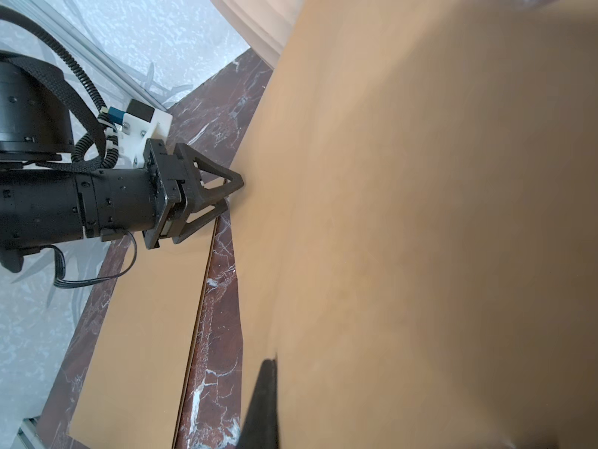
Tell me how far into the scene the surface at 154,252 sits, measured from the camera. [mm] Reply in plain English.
The surface at 154,252 lies at roughly 406 mm from the camera.
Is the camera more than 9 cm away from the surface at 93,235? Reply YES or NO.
YES.
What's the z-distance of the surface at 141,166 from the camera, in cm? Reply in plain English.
From where the picture was taken, the surface at 141,166 is about 24.7 cm away.
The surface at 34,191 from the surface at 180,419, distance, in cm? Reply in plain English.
Going straight from the surface at 34,191 to the surface at 180,419 covers 23.5 cm.
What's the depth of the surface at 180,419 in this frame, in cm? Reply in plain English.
Looking through the camera, the surface at 180,419 is about 24.6 cm away.
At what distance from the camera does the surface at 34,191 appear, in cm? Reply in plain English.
The surface at 34,191 appears at a camera distance of 17.0 cm.
